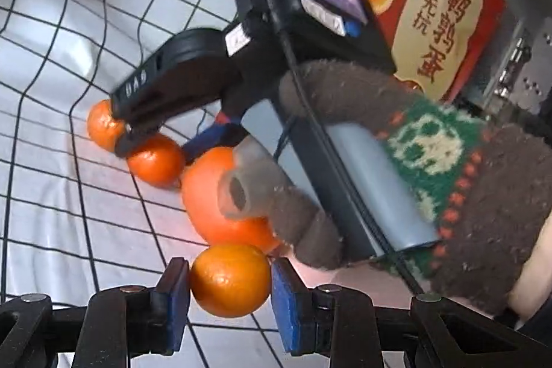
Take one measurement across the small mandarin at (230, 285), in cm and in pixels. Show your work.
True size ≈ 2.3 cm
Edge pixels: (230, 243), (230, 318)
Size in pixels = 318 − 243 = 75 px
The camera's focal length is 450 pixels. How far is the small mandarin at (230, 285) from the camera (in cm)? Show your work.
Depth = focal length × true size / size in pixels = 450 × 2.3 / 75 = 13.8 cm
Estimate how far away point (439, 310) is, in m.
0.083
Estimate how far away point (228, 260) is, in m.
0.133
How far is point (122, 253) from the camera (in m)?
0.250
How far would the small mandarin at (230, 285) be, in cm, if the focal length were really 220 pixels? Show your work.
Depth = focal length × true size / size in pixels = 220 × 2.3 / 75 = 6.7 cm
